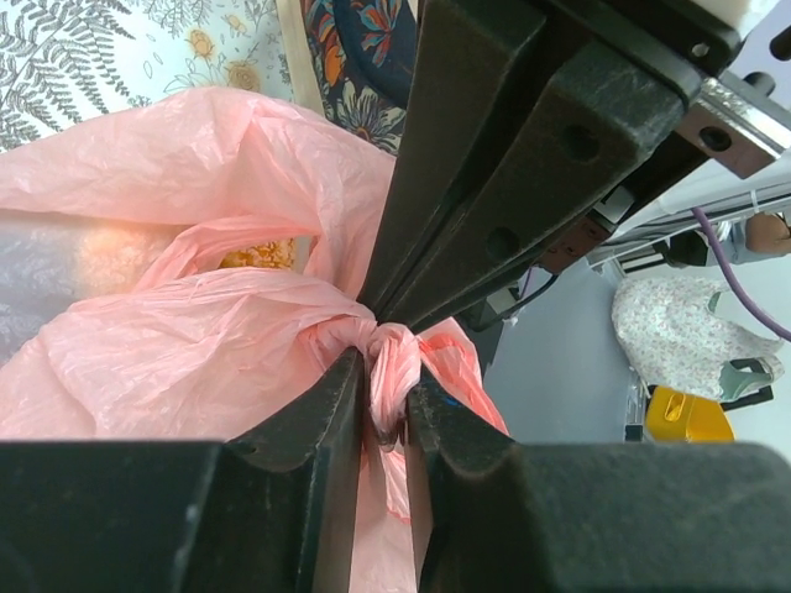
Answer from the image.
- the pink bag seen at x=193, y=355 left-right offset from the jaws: left 5.9 cm
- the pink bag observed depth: 15.2 cm
